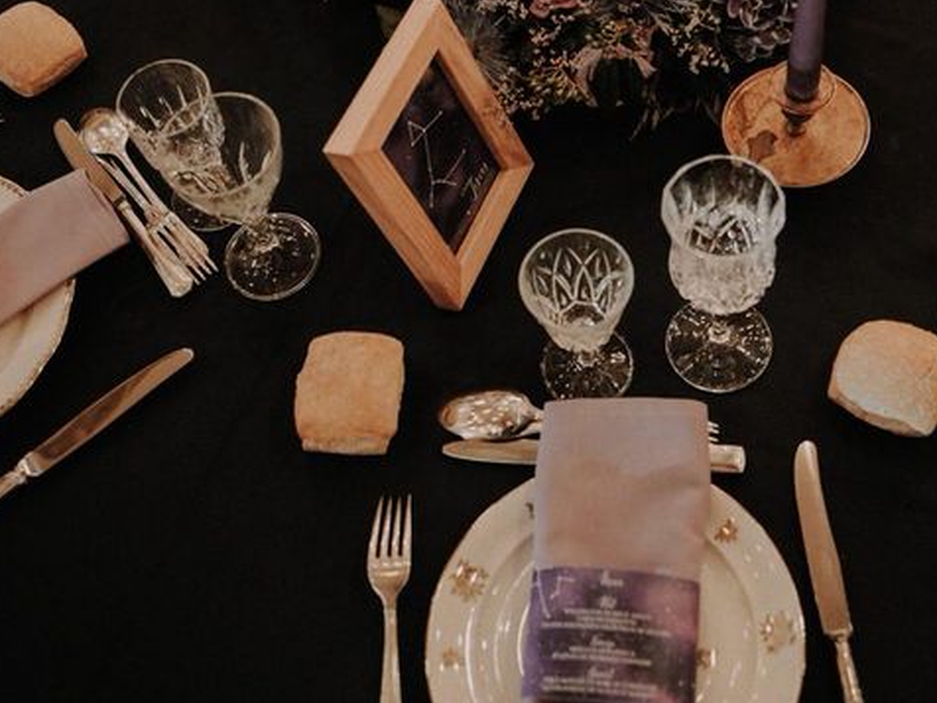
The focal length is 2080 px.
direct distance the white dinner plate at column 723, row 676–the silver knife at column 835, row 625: 0.08 metres
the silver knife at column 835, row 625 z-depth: 1.29 metres
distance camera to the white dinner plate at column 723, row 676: 1.28 metres
